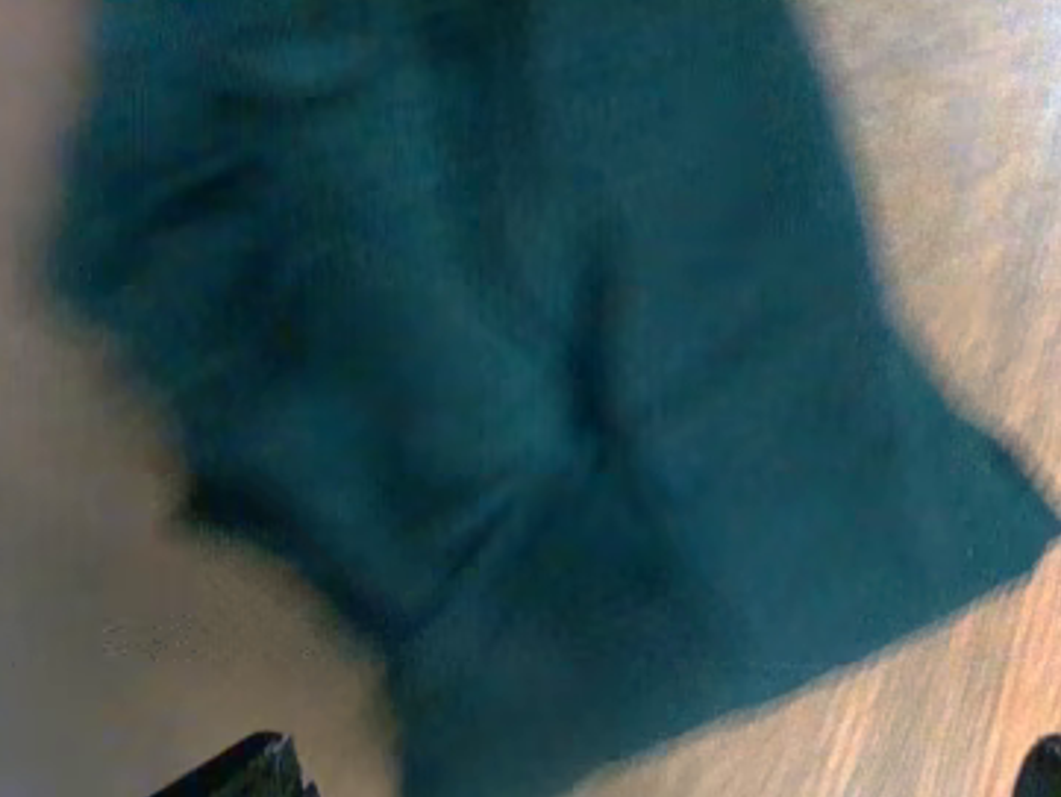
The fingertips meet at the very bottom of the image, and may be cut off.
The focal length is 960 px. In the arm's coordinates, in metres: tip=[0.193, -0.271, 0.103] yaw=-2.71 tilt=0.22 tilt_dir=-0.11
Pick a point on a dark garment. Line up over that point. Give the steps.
Dark garment: pixel (462, 260)
Where the gripper would land: (762, 441)
Offset right in the image: about -0.063 m
Offset up in the image: about 0.035 m
Image right, in the arm's axes = (cos(yaw), sin(yaw)) = (cos(-2.71), sin(-2.71)) = (-0.908, -0.418)
Image up, in the arm's axes = (-sin(yaw), cos(yaw)) = (0.418, -0.908)
Move = offset right * image right + offset up * image up = -0.063 * (-0.908, -0.418) + 0.035 * (0.418, -0.908) = (0.072, -0.005) m
Target = tip + move = (0.193, -0.271) + (0.072, -0.005) = (0.265, -0.276) m
Length of the move = sqrt(0.072^2 + (-0.005)^2) = 0.072 m
Already lined up (within 0.02 m)? 0.072 >= 0.02, so no
